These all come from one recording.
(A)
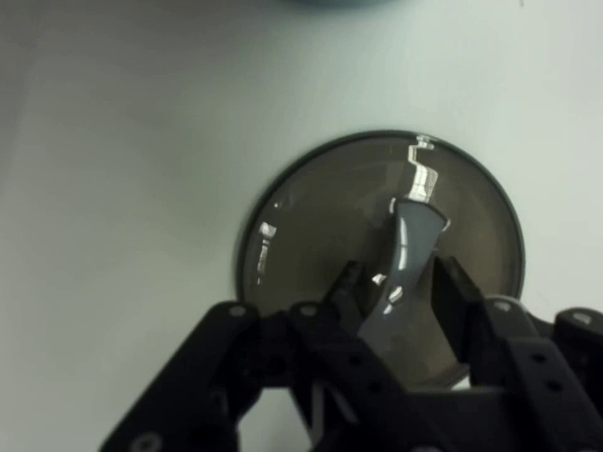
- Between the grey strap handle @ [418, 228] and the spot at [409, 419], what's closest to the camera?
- the spot at [409, 419]
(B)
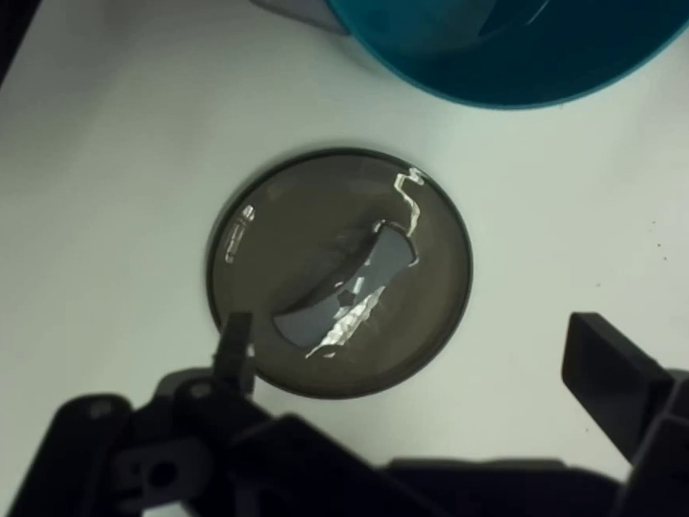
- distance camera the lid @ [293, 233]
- 23.7 centimeters
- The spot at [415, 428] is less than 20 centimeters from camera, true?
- no
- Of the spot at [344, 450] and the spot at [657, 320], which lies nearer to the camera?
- the spot at [344, 450]
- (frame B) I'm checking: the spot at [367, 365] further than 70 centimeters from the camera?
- no
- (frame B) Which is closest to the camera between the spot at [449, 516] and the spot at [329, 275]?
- the spot at [449, 516]
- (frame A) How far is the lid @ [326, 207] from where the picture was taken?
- 16.9 centimeters
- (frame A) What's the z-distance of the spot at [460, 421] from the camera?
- 8.7 centimeters
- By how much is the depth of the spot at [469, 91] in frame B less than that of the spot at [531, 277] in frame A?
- 2.5 centimeters
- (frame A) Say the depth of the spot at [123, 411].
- 18.7 centimeters
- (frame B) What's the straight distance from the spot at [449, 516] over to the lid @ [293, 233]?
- 16.9 centimeters
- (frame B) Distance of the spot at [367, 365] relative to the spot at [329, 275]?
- 4.8 centimeters
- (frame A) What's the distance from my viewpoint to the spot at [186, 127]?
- 16.2 centimeters
